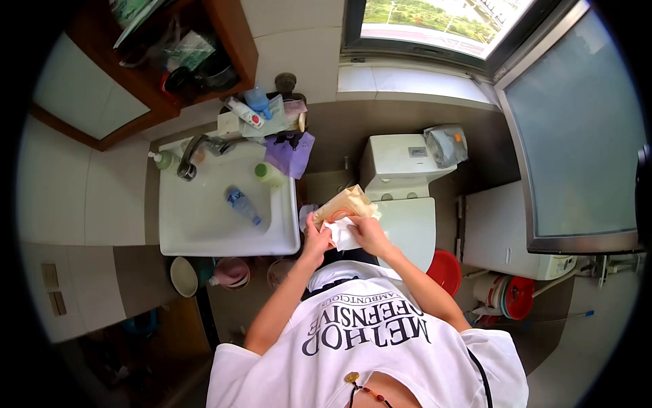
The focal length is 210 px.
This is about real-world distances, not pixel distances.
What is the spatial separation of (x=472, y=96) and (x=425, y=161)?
34.8 cm

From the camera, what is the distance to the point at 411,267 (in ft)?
1.34

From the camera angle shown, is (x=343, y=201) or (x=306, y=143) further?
(x=306, y=143)

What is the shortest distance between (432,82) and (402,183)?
23.68 inches

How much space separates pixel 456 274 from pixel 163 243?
1.75m

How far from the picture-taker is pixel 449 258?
1252 mm

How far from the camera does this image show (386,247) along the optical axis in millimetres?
434

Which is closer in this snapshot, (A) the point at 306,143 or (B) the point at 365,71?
(B) the point at 365,71

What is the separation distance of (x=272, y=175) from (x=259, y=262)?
0.91 m

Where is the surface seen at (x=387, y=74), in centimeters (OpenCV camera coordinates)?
(17.5, -40.8, 58.8)

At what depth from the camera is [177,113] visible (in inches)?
12.85

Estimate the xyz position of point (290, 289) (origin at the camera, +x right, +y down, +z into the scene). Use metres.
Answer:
(-0.089, 0.186, 0.387)

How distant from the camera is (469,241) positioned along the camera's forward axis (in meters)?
1.27

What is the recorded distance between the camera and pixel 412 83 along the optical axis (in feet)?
1.94

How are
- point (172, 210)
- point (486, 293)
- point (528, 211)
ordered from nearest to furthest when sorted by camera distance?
point (528, 211), point (172, 210), point (486, 293)

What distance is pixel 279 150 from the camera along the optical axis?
686 mm

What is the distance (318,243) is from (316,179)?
876 millimetres

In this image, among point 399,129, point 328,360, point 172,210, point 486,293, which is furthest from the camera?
point 486,293

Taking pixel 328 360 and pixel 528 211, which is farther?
pixel 528 211

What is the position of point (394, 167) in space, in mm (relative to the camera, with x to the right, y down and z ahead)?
(242, -120, 807)

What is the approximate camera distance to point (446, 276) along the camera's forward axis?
1.30 metres

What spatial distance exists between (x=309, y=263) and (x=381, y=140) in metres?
0.60

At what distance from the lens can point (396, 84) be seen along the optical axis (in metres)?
0.59
